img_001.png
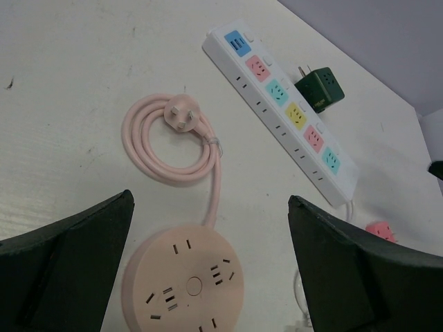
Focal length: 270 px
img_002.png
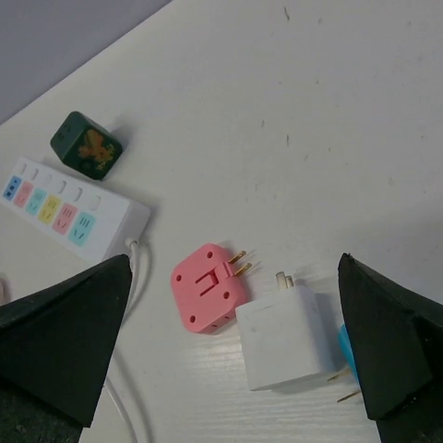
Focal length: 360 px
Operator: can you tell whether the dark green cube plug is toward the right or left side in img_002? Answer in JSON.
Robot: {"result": "left"}
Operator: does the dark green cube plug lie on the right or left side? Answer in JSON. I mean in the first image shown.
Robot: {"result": "right"}
